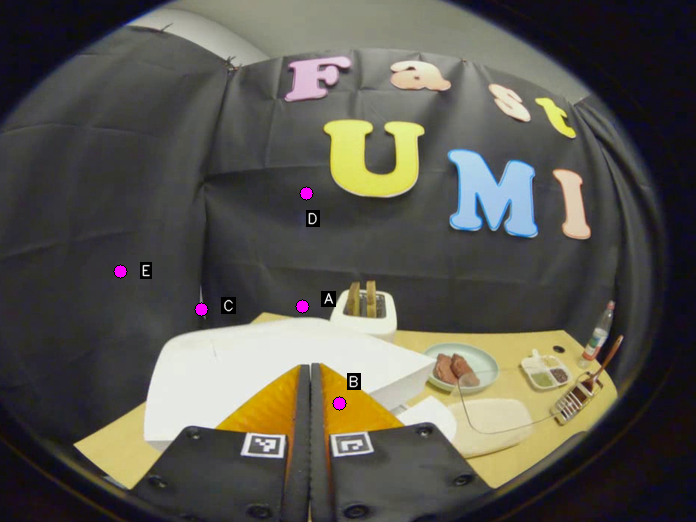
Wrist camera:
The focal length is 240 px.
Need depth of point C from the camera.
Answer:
Roughly 96.6 centimetres
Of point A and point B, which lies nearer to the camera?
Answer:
Point B
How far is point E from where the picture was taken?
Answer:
Roughly 52.5 centimetres
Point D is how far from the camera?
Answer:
Roughly 81.8 centimetres
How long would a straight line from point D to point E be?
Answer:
Roughly 74.9 centimetres
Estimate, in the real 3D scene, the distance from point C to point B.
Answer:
Roughly 112.7 centimetres
